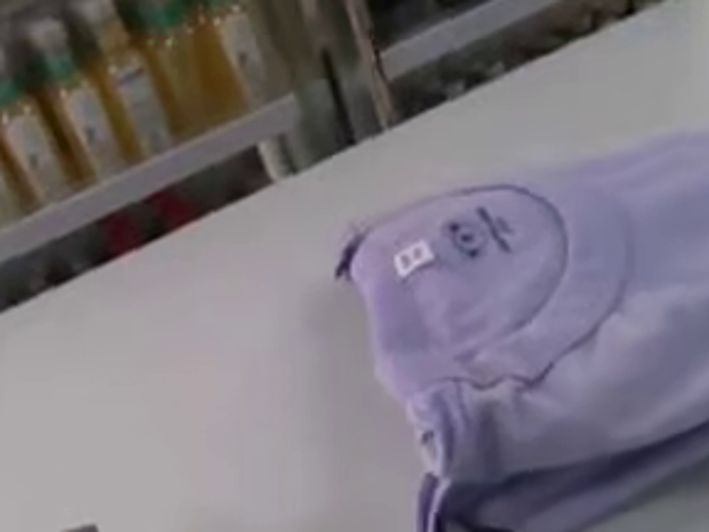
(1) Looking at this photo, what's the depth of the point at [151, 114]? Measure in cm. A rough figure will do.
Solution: Depth: 103 cm.
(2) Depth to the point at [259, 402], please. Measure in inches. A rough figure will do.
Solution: Approximately 13 in.
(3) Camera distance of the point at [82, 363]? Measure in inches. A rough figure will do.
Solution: The camera is 16 in from the point at [82, 363].
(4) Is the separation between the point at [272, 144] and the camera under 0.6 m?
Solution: nope
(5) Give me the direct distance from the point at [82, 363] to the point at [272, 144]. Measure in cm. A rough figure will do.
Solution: I'd say 94 cm.
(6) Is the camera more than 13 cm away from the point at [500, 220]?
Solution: yep
